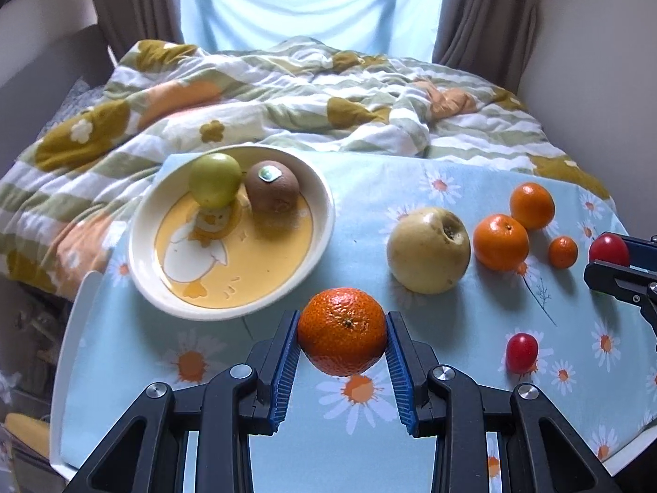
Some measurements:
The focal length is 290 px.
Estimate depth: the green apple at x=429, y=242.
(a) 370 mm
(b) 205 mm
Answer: (b)
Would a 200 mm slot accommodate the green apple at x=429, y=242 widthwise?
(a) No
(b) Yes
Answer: (b)
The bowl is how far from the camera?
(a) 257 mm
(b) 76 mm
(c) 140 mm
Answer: (a)
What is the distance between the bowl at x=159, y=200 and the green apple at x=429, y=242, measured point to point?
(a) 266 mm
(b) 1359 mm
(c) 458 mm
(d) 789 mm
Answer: (a)
